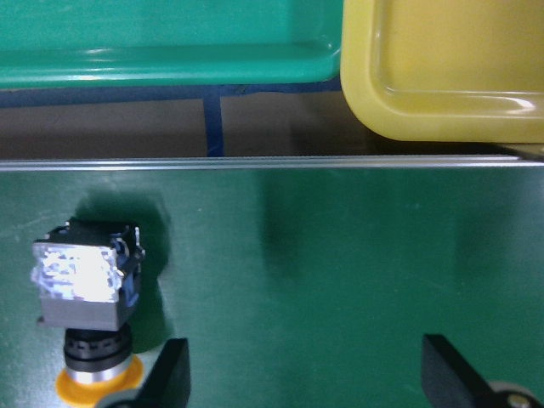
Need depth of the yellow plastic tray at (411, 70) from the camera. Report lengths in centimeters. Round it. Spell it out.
twenty-two centimetres
